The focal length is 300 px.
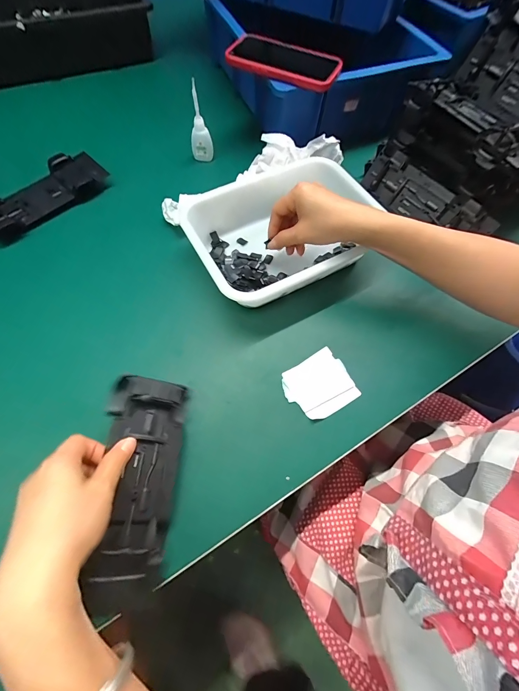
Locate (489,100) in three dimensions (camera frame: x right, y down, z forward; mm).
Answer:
(322, -343, 423)

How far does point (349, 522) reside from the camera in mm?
395

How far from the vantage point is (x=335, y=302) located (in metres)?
0.43

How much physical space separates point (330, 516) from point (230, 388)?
0.712 feet

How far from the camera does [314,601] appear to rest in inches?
15.13

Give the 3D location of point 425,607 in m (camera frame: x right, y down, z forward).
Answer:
(0.107, 0.169, 0.198)

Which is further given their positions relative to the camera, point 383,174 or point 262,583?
point 262,583

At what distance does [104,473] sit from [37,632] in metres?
0.10

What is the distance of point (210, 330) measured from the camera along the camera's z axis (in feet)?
1.28

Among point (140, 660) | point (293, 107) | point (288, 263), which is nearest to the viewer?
point (288, 263)

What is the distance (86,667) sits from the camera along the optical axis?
0.554 ft

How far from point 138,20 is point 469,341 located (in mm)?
865

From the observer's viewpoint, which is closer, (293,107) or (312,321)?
(312,321)

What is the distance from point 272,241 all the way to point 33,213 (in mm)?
377

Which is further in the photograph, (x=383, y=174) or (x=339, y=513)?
(x=383, y=174)

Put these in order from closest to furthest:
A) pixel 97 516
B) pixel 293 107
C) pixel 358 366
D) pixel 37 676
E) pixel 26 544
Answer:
1. pixel 37 676
2. pixel 26 544
3. pixel 97 516
4. pixel 358 366
5. pixel 293 107

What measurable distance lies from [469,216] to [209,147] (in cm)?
42.1

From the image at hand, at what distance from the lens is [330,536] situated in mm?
386

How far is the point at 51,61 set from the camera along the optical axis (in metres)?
0.61

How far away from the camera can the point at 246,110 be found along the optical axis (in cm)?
62.3

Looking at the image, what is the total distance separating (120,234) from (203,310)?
8.55 inches

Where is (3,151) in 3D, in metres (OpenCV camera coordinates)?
(-0.516, -0.392, 0.611)

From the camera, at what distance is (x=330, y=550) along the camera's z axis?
1.251 ft
